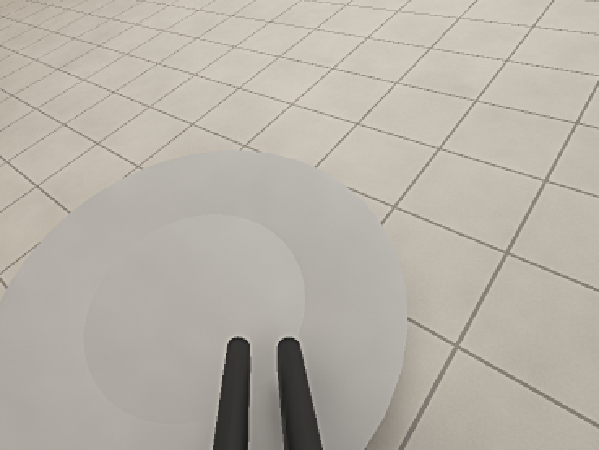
Report the depth value at the plate at [159, 327]. [centimeters] Roughly is fine.
17
I wonder if the spot at pixel [67, 301] is further away from the camera than the spot at pixel [390, 59].
No
Tell me the distance between the spot at pixel [542, 252] and the plate at [159, 327]. [centimeters] Roughly is fine.
17
What distance separates the spot at pixel [542, 252] from the camera? [centimeters] Roughly is fine.
18
What depth would a depth sensor at the camera report for the spot at pixel [463, 223]? [centimeters] Roughly is fine.
20
Please tell me the depth of the spot at pixel [109, 83] as seen from the camera. [centimeters] Roughly is fine.
33
